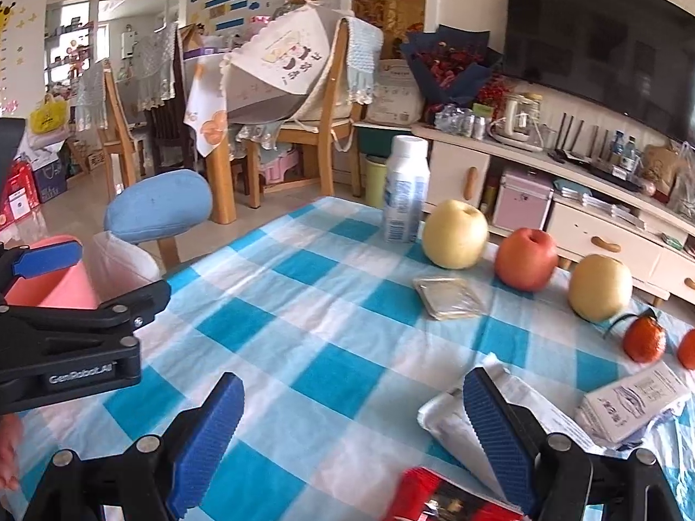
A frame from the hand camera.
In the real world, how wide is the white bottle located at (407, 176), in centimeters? 5.0
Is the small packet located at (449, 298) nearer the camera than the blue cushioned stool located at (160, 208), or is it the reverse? small packet
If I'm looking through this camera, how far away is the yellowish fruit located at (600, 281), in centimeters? 28.5
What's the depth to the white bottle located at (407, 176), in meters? 0.372
